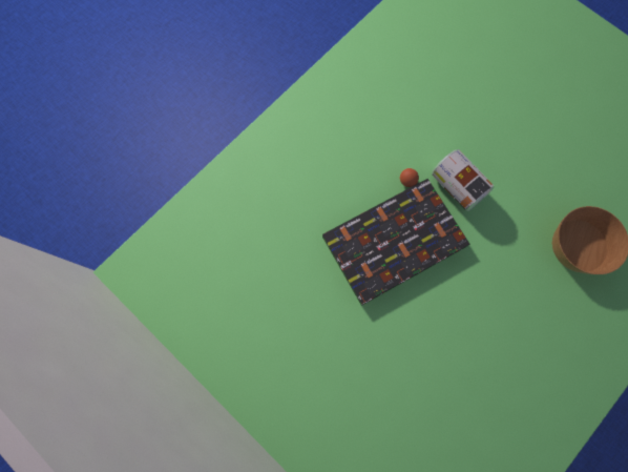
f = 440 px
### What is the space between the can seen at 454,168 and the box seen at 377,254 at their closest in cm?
1.1

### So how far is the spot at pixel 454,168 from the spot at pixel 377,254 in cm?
22.9

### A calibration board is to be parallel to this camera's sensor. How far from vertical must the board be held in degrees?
75

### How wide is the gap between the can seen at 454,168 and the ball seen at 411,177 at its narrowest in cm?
2.7

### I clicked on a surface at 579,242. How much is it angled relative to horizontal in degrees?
0

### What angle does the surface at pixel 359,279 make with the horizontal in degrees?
0

